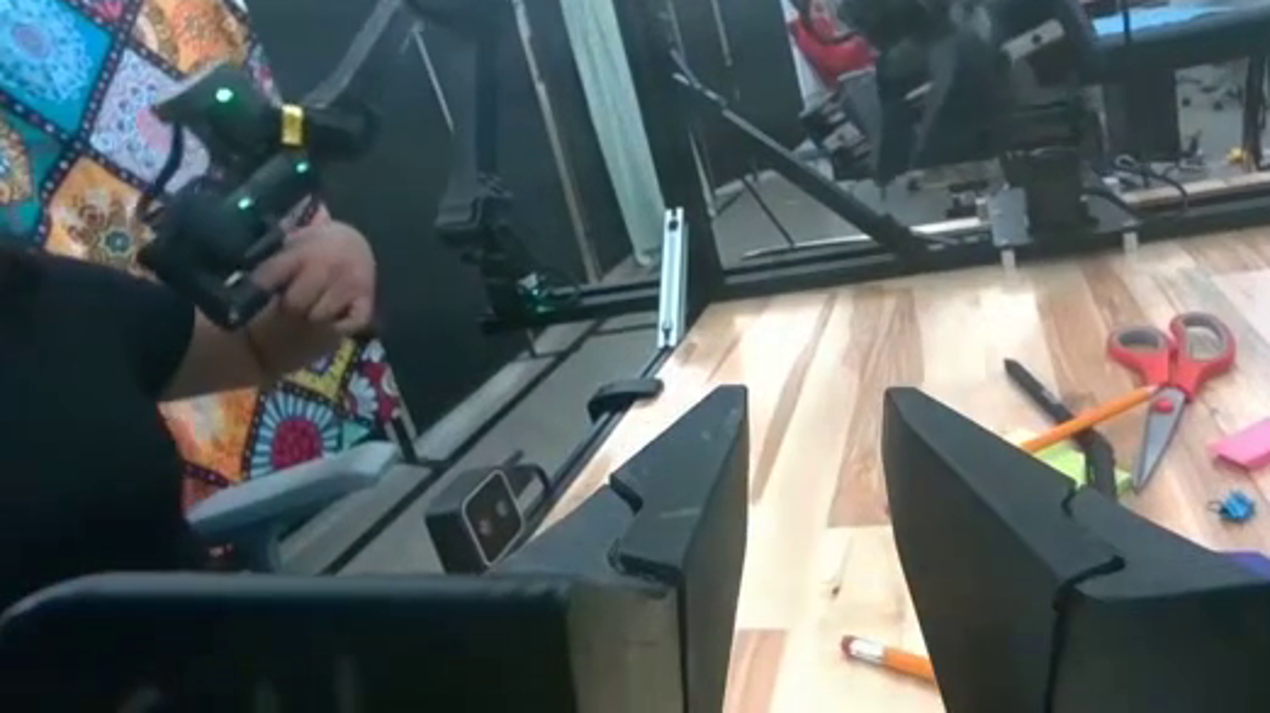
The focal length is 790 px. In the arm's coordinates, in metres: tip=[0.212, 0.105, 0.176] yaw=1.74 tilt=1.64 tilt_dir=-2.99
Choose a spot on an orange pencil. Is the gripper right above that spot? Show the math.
Orange pencil: pixel (867, 650)
Spot straight below the gripper: below the image
Gap right in the image ≈ 0.005 m
Gap up in the image ≈ 0.172 m
Image right, in the arm's axes = (cos(yaw), sin(yaw)) = (cos(1.74), sin(1.74)) = (-0.168, 0.986)
Image up, in the arm's axes = (-sin(yaw), cos(yaw)) = (-0.986, -0.168)
Move = gap right * image right + gap up * image up = 0.005 * (-0.168, 0.986) + 0.172 * (-0.986, -0.168) = (-0.170, -0.024) m
Target = tip + move = (0.212, 0.105) + (-0.170, -0.024) = (0.042, 0.081) m
Distance to move = sqrt((-0.170)^2 + (-0.024)^2) = 0.172 m
Lined up (within 0.02 m)? 0.172 >= 0.02, so no
